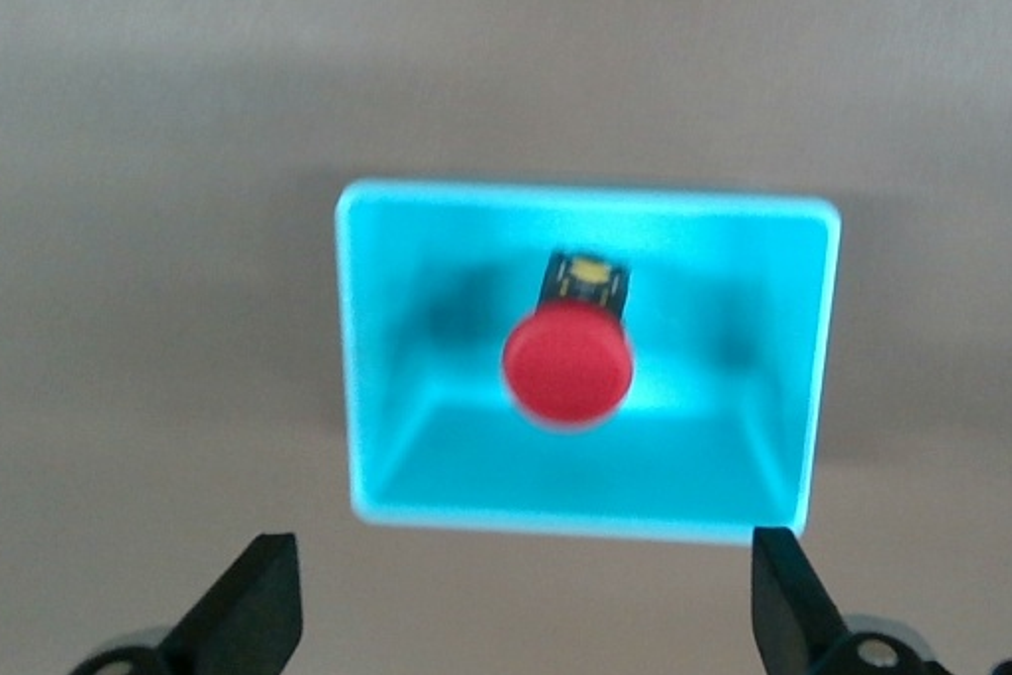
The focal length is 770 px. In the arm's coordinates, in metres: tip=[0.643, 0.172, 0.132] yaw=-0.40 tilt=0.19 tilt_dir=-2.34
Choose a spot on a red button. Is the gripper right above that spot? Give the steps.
Red button: at (565, 357)
Going straight down, the gripper lands at: (557, 416)
Error right in the image ≈ 0.003 m
Error up in the image ≈ 0.019 m
Image right, in the arm's axes = (cos(yaw), sin(yaw)) = (cos(-0.40), sin(-0.40)) = (0.921, -0.389)
Image up, in the arm's axes = (-sin(yaw), cos(yaw)) = (0.389, 0.921)
Move = error right × image right + error up × image up = 0.003 × (0.921, -0.389) + 0.019 × (0.389, 0.921) = (0.010, 0.016) m
Goal = tip + move = (0.643, 0.172) + (0.010, 0.016) = (0.653, 0.188) m
Length of the move = √(0.010² + 0.016²) = 0.019 m
Lined up (within 0.02 m)? 0.019 < 0.02, so yes
